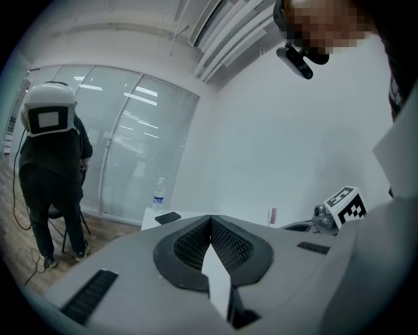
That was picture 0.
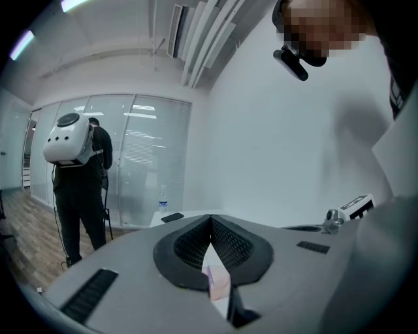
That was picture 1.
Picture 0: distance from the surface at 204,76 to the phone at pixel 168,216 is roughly 7.0 ft
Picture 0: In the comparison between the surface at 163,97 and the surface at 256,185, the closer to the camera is the surface at 256,185.
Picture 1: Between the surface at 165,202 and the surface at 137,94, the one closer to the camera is the surface at 165,202.
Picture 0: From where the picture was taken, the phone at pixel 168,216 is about 1.7 ft away.
